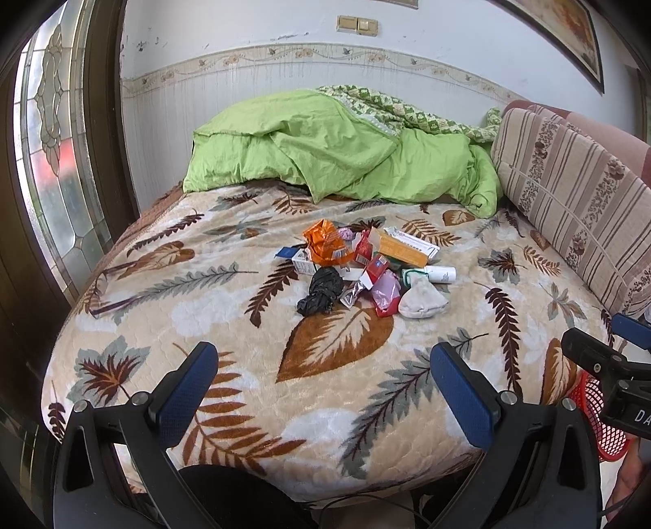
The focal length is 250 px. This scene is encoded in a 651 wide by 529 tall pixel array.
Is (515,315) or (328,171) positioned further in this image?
(328,171)

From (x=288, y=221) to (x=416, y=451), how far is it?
1.688 feet

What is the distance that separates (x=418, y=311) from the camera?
13.23 inches

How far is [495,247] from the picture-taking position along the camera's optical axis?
53.2 cm

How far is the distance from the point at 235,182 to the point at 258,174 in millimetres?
131

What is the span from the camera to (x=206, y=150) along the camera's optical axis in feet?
2.325

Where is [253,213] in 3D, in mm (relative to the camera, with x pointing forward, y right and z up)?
(608, -182, 147)

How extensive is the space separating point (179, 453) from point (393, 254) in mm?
405

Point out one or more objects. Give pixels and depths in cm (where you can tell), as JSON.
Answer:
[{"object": "stained-glass window", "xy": [53, 163]}, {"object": "white tube", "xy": [442, 274], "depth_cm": 40.7}, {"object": "green quilt", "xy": [338, 151], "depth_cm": 65.7}, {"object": "red packet", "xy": [376, 271], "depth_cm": 36.0}, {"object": "white wad", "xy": [421, 301], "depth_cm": 34.0}, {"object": "yellow box", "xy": [401, 248], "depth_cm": 39.9}]

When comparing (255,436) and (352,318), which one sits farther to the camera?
(352,318)

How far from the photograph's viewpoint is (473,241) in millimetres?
539

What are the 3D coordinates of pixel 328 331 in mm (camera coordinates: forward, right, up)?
(320, 5, -78)

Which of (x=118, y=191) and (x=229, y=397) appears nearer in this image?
(x=229, y=397)

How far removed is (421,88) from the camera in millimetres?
830

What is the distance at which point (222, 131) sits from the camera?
0.684 m

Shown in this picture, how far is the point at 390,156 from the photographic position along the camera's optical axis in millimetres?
725

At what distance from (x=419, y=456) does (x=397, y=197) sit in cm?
69.1

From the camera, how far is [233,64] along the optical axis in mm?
709
